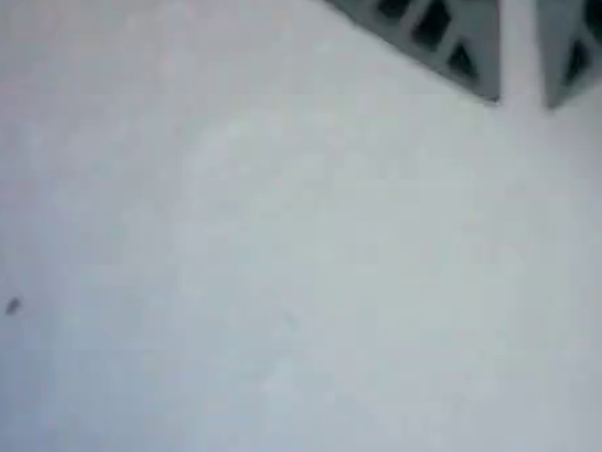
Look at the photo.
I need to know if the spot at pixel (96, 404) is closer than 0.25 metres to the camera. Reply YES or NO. YES
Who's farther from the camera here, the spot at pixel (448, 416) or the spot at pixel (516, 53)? the spot at pixel (516, 53)
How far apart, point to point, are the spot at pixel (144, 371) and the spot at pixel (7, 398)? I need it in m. roughly 0.035 metres
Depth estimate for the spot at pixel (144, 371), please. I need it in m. roughly 0.162 metres
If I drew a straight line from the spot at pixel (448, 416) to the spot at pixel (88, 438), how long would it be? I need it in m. roughly 0.093 metres
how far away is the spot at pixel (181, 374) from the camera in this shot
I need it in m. roughly 0.162 metres
